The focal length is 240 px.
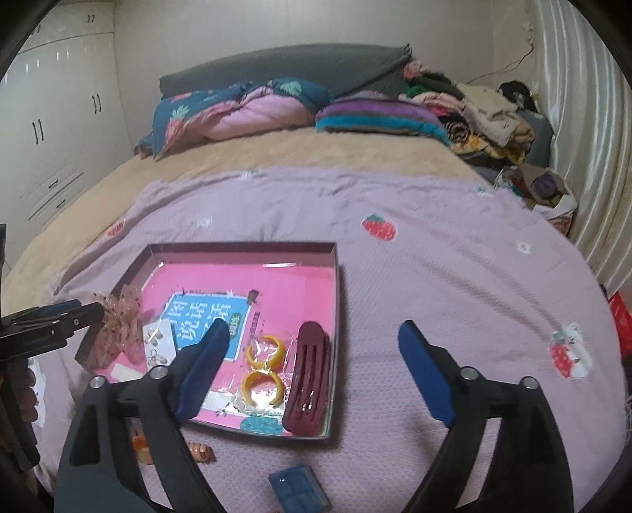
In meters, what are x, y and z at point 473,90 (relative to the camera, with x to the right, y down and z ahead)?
(1.154, -1.226, 1.145)

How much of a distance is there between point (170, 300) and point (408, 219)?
39.5 centimetres

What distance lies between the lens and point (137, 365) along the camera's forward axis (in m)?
0.209

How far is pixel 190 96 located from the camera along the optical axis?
1.003m

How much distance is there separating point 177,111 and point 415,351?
1.394 metres

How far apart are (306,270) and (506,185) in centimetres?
140.6

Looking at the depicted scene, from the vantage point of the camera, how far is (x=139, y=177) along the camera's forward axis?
83.2 cm

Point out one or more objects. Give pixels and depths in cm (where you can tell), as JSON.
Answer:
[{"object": "yellow rings", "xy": [263, 369]}, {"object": "tray", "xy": [333, 276]}, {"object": "bedspread", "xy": [454, 284], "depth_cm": 27.3}, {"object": "blue box", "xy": [298, 489]}, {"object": "hair clip", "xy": [308, 379], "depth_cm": 19.4}]

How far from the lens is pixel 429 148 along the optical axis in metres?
0.793

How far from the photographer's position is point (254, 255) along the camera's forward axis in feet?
1.069

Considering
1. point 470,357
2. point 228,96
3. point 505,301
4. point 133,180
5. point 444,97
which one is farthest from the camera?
point 444,97

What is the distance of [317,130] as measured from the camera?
1.001 metres

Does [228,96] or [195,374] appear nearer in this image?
[195,374]

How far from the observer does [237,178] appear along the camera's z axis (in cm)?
56.5

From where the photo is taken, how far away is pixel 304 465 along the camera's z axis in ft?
0.458

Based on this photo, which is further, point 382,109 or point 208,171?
point 382,109

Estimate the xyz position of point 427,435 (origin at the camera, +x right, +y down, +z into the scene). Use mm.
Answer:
(96, 150, 149)

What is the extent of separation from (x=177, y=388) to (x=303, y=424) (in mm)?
134
